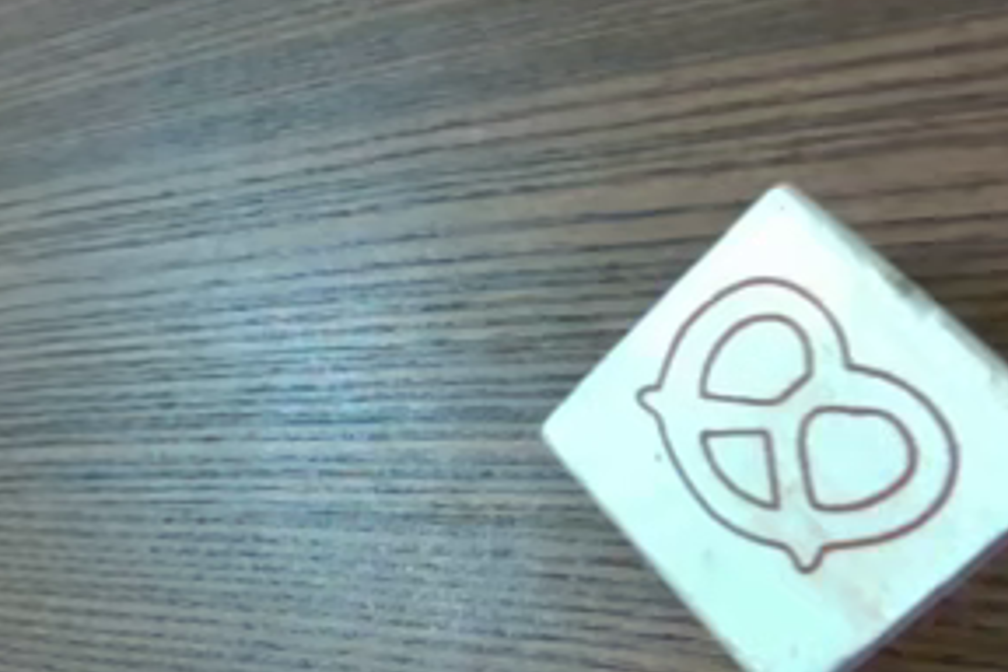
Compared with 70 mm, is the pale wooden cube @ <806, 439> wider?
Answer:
no
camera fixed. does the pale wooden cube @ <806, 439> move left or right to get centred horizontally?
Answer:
left
